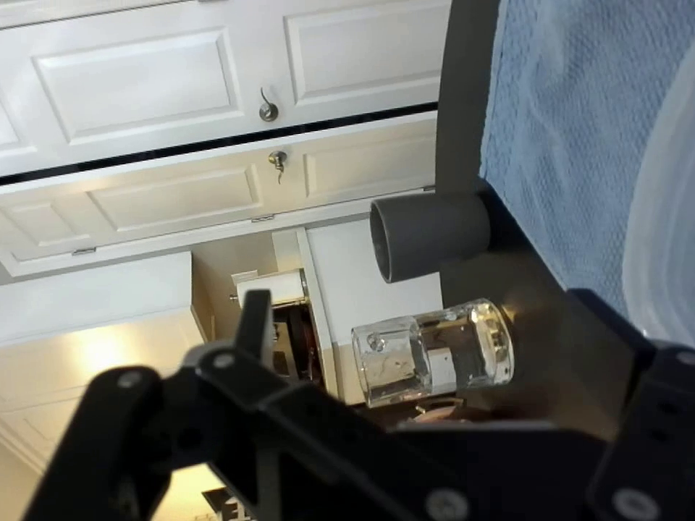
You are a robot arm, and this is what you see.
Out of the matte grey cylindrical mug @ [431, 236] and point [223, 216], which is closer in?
The matte grey cylindrical mug @ [431, 236].
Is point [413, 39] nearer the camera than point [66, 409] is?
Yes.
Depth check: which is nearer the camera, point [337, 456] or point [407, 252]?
Point [337, 456].
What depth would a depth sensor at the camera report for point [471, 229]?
Approx. 537 mm.
